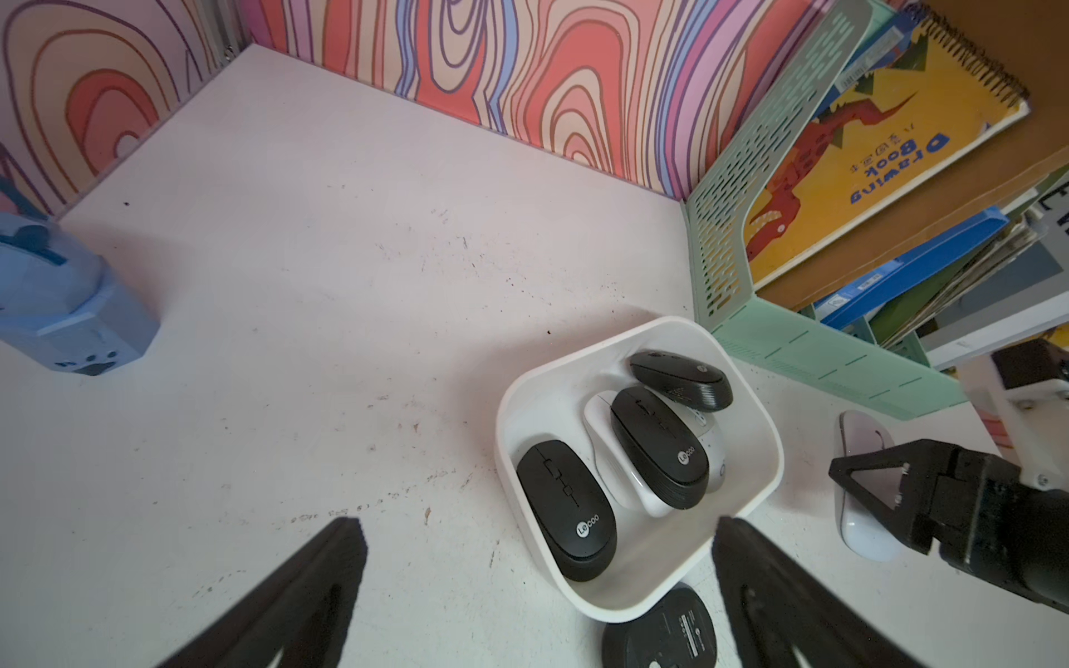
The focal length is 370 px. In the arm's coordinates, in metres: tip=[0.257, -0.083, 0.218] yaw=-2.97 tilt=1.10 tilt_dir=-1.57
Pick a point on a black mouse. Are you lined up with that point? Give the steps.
Black mouse: at (569, 504)
Where the gripper would land if lowered straight down: (440, 580)
Offset right in the picture ≈ 0.086 m
Offset up in the picture ≈ 0.045 m
Picture right, in the arm's axes = (cos(yaw), sin(yaw)) = (cos(-2.97), sin(-2.97)) = (-0.985, -0.171)
Picture up, in the arm's axes = (-sin(yaw), cos(yaw)) = (0.171, -0.985)
Move = offset right × picture right + offset up × picture up = 0.086 × (-0.985, -0.171) + 0.045 × (0.171, -0.985) = (-0.077, -0.059) m
Goal = tip + move = (0.257, -0.083) + (-0.077, -0.059) = (0.180, -0.142) m
Distance to move = √((-0.077)² + (-0.059)²) = 0.097 m
Lined up (within 0.02 m)? 0.097 ≥ 0.02, so no
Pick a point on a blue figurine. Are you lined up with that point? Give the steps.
Blue figurine: at (94, 314)
Where the gripper would land if lowered straight down: (440, 580)
Offset right in the picture ≈ -0.230 m
Offset up in the picture ≈ 0.123 m
Picture right, in the arm's axes = (cos(yaw), sin(yaw)) = (cos(-2.97), sin(-2.97)) = (-0.985, -0.171)
Picture up, in the arm's axes = (-sin(yaw), cos(yaw)) = (0.171, -0.985)
Move = offset right × picture right + offset up × picture up = -0.230 × (-0.985, -0.171) + 0.123 × (0.171, -0.985) = (0.248, -0.082) m
Goal = tip + move = (0.257, -0.083) + (0.248, -0.082) = (0.505, -0.165) m
Distance to move = √(0.248² + (-0.082)²) = 0.261 m
Lined up (within 0.02 m)? 0.261 ≥ 0.02, so no
